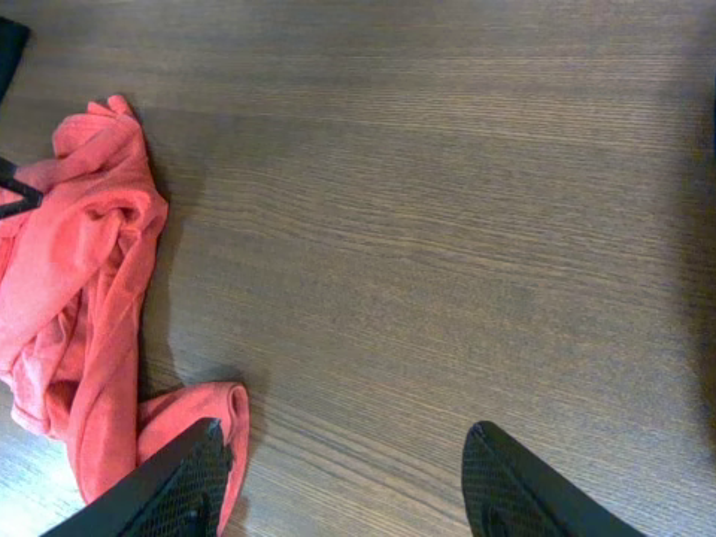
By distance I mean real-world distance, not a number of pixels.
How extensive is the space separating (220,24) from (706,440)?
518 millimetres

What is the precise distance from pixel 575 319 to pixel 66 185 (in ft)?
1.440

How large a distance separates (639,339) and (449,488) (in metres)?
0.159

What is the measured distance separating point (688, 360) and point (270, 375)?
0.954ft

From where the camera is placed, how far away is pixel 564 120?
0.348 metres

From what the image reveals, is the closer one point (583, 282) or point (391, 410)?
point (583, 282)

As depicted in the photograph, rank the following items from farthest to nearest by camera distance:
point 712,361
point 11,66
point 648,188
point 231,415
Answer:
point 11,66
point 231,415
point 648,188
point 712,361

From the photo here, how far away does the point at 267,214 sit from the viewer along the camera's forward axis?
419mm

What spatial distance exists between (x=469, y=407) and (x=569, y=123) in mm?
213

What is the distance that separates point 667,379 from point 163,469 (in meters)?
0.323

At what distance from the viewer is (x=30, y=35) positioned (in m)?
0.572

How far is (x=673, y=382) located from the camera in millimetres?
302

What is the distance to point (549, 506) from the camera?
0.062 metres

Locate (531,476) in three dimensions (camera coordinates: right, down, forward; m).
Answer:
(0.025, 0.030, 0.070)

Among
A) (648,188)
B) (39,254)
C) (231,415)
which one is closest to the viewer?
(648,188)

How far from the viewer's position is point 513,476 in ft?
0.234

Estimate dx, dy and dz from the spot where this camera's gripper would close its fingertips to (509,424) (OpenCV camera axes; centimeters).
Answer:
(10.5, 7.0, 23.4)

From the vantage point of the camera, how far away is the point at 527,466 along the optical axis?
73mm

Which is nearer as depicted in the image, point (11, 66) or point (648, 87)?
point (648, 87)

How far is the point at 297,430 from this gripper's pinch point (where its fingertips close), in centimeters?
30.1

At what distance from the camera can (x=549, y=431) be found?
320 millimetres

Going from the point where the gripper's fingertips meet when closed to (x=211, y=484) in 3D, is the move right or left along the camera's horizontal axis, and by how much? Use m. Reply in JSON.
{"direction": "left", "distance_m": 0.024}

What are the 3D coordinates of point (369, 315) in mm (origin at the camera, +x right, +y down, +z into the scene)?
(8, 36, 374)

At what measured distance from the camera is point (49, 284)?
0.422 meters

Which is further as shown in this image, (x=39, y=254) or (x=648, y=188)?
(x=39, y=254)

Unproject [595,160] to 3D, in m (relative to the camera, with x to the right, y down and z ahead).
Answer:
(0.164, -0.075, 0.338)

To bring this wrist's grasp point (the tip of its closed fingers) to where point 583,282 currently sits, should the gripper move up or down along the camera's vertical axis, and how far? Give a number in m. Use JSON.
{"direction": "up", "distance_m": 0.025}
